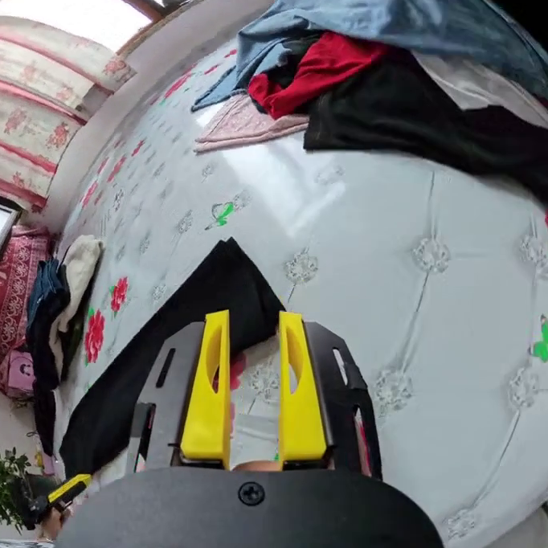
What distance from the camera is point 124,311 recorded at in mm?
399

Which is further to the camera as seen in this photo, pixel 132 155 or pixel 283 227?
pixel 132 155

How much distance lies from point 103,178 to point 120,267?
2.926 ft

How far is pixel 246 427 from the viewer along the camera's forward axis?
0.20 m

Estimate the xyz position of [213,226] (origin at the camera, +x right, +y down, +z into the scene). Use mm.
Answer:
(-91, -74, 337)

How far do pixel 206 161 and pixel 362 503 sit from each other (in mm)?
505

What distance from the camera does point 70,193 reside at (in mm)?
1259

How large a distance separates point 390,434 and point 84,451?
0.69 meters

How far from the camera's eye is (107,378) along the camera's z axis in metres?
0.34

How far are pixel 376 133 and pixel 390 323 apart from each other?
0.23m

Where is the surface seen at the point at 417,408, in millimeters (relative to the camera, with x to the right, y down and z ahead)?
(123, 102, 144)

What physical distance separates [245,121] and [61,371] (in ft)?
2.99

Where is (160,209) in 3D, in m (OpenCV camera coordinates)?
(-0.244, -0.152, 0.453)

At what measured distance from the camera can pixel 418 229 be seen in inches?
7.86

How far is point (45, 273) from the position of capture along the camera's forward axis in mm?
493

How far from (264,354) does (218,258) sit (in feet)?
0.45

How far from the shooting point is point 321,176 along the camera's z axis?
0.28 m

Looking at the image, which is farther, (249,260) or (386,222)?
(249,260)

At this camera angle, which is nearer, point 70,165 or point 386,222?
point 386,222

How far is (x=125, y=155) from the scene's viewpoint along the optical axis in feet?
2.82

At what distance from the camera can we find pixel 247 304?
243mm

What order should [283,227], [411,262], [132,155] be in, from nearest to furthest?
[411,262] → [283,227] → [132,155]

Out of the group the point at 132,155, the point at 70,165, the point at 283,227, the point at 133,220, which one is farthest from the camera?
the point at 70,165
